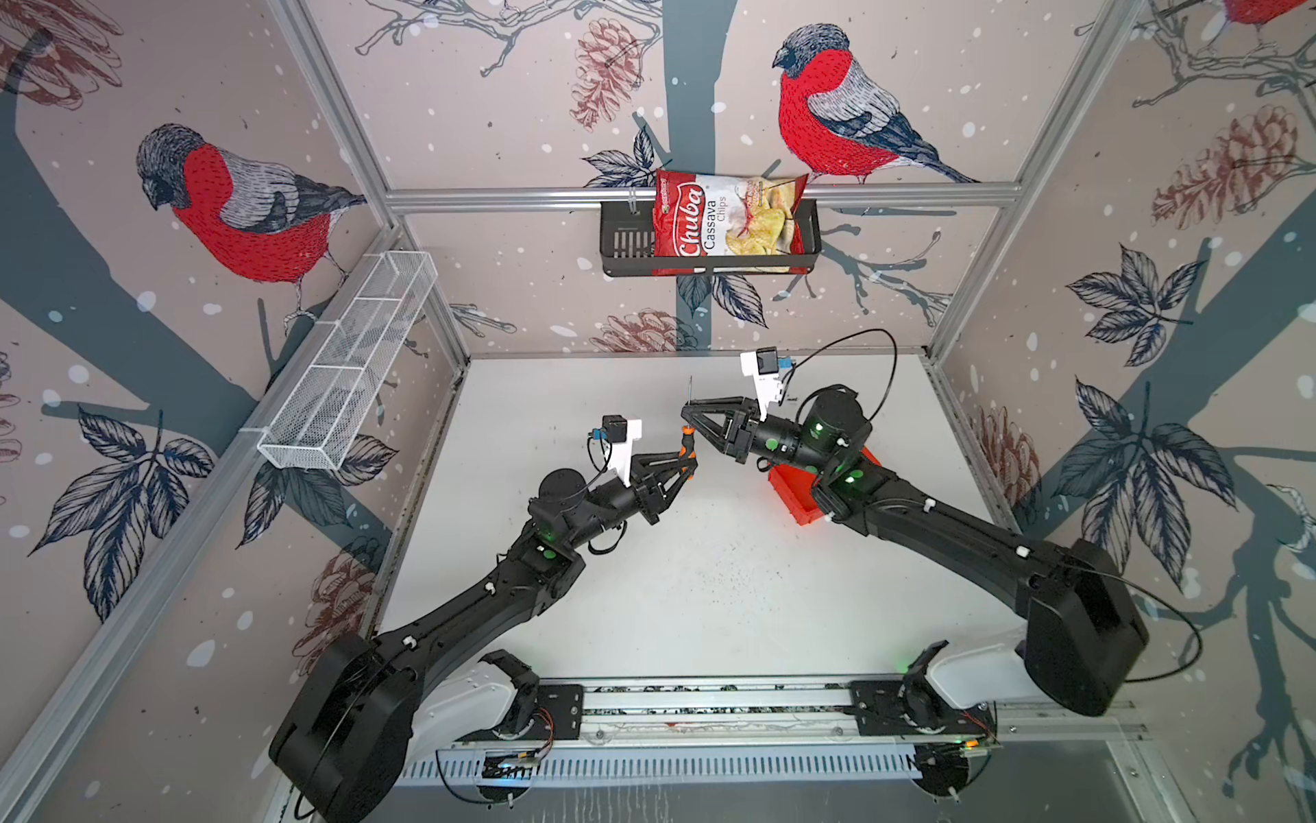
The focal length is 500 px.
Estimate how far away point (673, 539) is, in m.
0.916
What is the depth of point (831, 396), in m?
0.593
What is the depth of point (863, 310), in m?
1.194
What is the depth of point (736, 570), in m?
0.891
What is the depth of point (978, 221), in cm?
100.7
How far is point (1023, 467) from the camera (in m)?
0.970
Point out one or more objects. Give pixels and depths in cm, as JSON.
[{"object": "red cassava chips bag", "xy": [717, 216], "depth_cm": 88.8}]
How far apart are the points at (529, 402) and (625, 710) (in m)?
0.650
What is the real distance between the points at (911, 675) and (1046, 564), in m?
0.305
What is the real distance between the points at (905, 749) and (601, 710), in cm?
44.8
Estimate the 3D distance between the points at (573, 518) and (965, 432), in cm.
96.4
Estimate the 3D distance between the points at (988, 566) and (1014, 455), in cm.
64.7
